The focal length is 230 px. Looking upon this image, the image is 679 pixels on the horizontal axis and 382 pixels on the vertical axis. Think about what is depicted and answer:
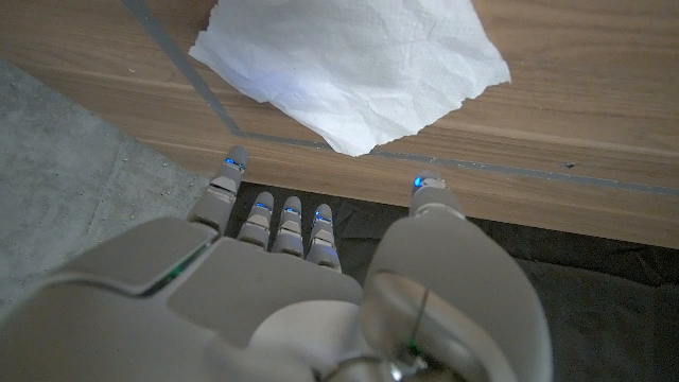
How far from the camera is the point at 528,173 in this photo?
30.4 cm

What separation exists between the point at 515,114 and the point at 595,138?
89mm

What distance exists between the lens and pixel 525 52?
6.01 inches

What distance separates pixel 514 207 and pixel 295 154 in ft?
1.34

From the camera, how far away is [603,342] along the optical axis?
1.892 feet

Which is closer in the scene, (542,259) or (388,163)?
(388,163)

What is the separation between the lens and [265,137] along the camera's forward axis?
0.33 meters

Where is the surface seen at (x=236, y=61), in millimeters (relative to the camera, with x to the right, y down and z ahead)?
(-82, -103, 194)

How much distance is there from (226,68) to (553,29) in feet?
0.76

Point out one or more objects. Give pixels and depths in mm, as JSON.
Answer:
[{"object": "towel", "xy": [355, 64], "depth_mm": 178}]

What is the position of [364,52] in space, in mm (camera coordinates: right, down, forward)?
(21, -94, 166)

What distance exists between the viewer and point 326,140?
285 mm

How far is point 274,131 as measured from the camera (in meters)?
0.31

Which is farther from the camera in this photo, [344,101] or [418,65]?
[344,101]

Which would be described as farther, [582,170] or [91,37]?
[582,170]

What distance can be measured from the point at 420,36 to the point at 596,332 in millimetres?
836

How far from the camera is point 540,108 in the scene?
0.20 metres

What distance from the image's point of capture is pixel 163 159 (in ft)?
1.63
